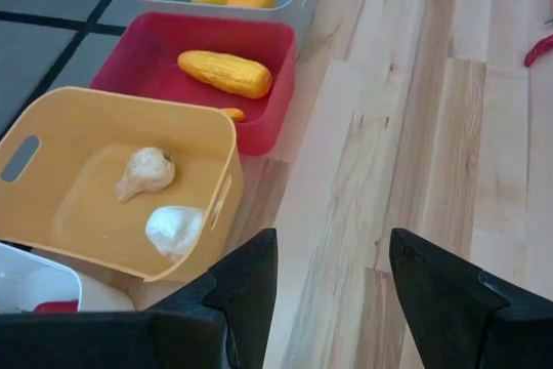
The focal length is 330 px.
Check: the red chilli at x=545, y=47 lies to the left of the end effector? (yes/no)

No.

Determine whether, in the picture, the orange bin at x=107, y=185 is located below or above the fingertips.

Above.

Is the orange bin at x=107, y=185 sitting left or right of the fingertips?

Left.

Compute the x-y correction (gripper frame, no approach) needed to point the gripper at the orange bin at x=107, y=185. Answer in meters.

0.215 meters left; 0.059 meters down.

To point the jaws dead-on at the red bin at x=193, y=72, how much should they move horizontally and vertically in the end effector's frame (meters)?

0.137 meters left; 0.051 meters up.

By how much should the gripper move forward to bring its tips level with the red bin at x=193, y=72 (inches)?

~11.9 inches.

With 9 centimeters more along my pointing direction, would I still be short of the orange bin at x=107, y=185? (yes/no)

Yes.

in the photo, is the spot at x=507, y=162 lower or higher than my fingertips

Higher.

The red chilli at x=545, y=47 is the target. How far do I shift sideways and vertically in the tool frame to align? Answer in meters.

0.258 meters right; 0.077 meters up.

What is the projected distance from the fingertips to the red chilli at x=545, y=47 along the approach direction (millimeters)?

~301 millimeters.

